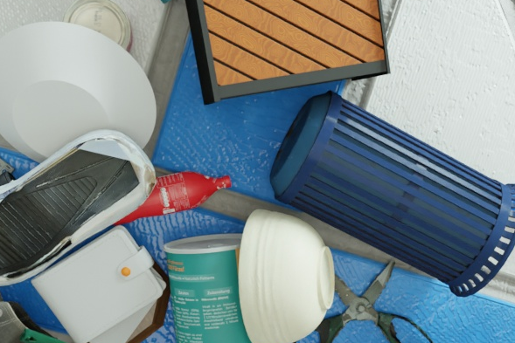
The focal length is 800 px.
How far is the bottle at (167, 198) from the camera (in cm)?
87.1
